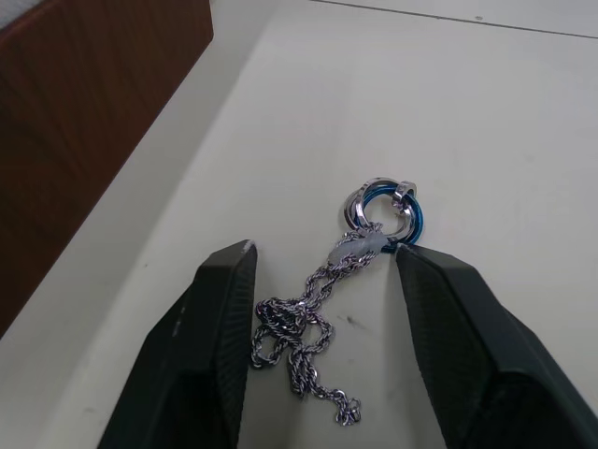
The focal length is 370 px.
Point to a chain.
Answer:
(294, 316)

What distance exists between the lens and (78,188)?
0.338 feet

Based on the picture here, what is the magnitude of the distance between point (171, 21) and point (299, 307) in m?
0.116

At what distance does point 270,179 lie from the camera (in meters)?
0.118

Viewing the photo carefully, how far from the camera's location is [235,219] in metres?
0.109

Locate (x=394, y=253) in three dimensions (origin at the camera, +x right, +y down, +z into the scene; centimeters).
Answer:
(2.8, 0.8, 10.3)

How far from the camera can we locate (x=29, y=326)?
8.8 centimetres

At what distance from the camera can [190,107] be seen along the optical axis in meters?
0.140

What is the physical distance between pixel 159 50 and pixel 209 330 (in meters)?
0.111

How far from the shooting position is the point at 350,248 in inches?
4.01

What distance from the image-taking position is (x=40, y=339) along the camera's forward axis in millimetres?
87

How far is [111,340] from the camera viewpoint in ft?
0.285

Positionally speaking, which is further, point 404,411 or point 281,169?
point 281,169

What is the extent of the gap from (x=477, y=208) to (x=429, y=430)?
0.221 ft

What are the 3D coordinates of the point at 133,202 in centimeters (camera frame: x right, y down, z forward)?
(-5.0, -0.7, 11.2)

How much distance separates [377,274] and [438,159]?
0.052 metres

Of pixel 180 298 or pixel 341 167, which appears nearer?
pixel 180 298
